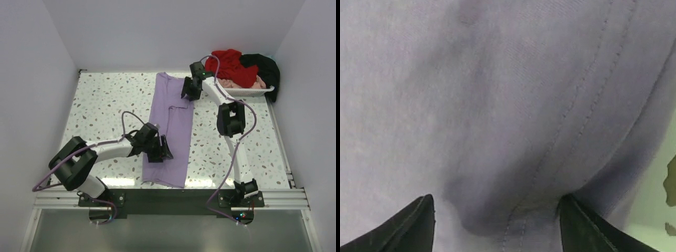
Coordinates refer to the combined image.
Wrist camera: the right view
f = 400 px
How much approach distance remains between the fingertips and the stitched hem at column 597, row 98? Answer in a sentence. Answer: Ignoring sideways offset, the stitched hem at column 597, row 98 is ahead of the fingertips along the gripper's axis by 1.1cm.
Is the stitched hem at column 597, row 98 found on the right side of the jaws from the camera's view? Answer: Yes.
